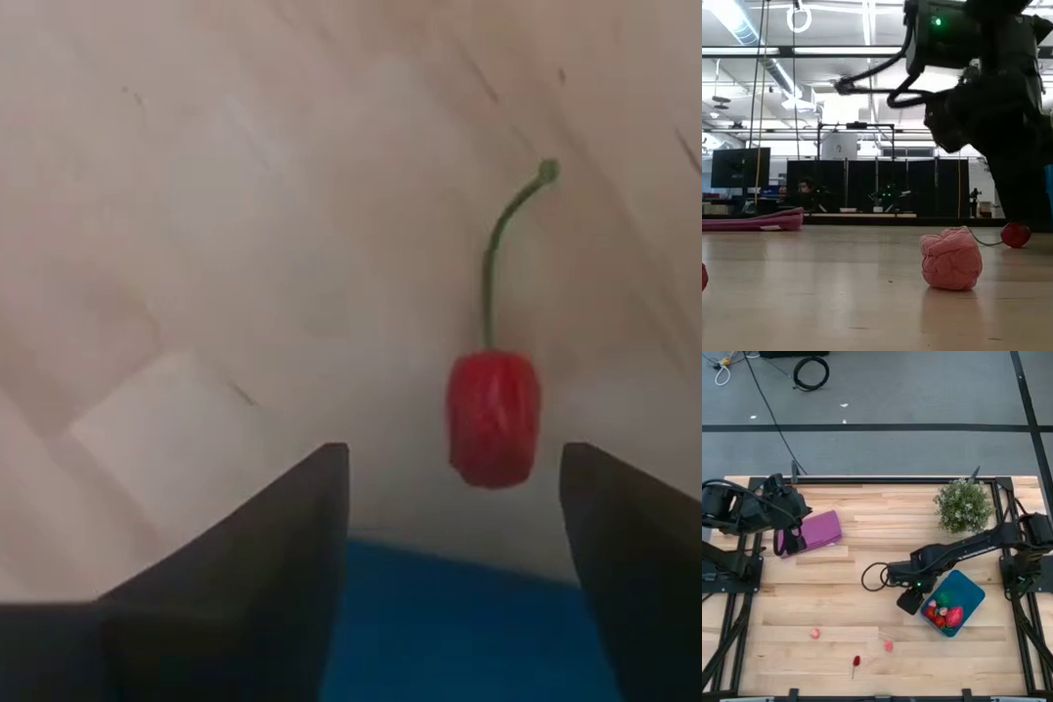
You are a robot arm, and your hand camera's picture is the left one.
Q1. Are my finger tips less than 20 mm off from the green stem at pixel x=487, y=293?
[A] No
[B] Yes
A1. [A] No

